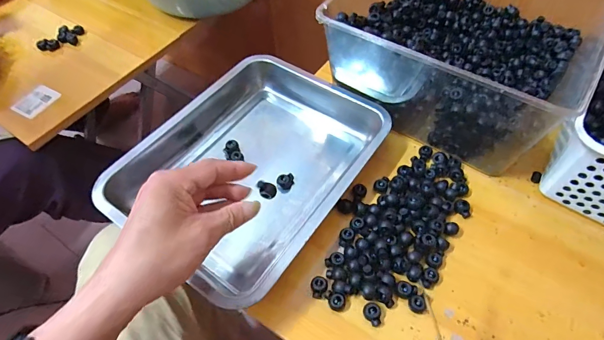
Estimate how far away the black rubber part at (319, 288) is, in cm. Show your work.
Endpoints: (319, 275), (319, 299)
Real size ~ 2.5 cm
Size in pixels = 299 - 275 = 24 px
Focal length ~ 360 px
Distance = focal length * real size / size in pixels = 360 * 2.5 / 24 = 37.5 cm
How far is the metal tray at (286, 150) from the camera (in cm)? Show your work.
Endpoints: (353, 93), (194, 289)
Real size ~ 32.4 cm
Size in pixels = sqrt((353 - 194)**2 + (289 - 93)**2) = 252 px
Distance = focal length * real size / size in pixels = 360 * 32.4 / 252 = 46.3 cm
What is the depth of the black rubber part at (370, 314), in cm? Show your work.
Endpoints: (373, 302), (373, 326)
Real size ~ 2.5 cm
Size in pixels = 326 - 302 = 24 px
Distance = focal length * real size / size in pixels = 360 * 2.5 / 24 = 37.5 cm
